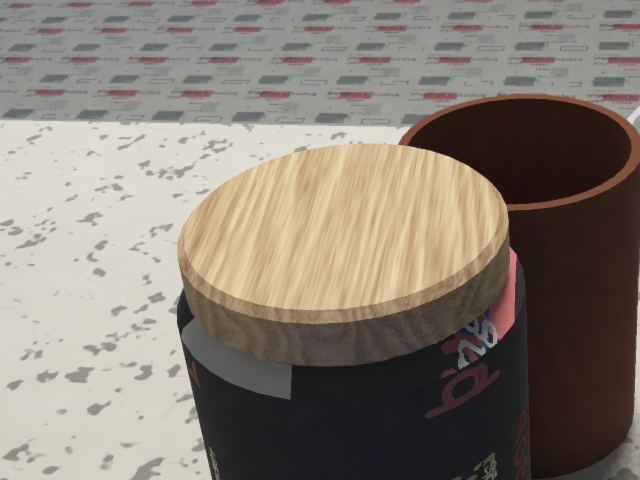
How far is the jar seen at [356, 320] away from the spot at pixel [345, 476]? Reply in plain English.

The spot at pixel [345, 476] lies at a distance from the jar seen at [356, 320] of about 40 millimetres.

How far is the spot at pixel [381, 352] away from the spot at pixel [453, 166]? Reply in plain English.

The spot at pixel [453, 166] lies at a distance from the spot at pixel [381, 352] of about 62 millimetres.

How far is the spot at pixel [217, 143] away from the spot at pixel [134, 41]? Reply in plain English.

The spot at pixel [134, 41] lies at a distance from the spot at pixel [217, 143] of about 2246 millimetres.

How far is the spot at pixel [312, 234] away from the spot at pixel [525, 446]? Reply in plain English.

The spot at pixel [525, 446] lies at a distance from the spot at pixel [312, 234] of about 78 millimetres.

